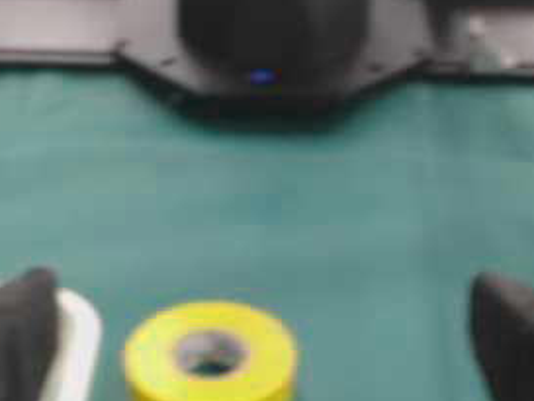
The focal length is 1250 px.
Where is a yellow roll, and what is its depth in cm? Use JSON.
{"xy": [210, 364], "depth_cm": 57.6}
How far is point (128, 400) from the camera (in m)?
0.56
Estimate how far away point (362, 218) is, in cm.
68.3
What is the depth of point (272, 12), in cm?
75.5
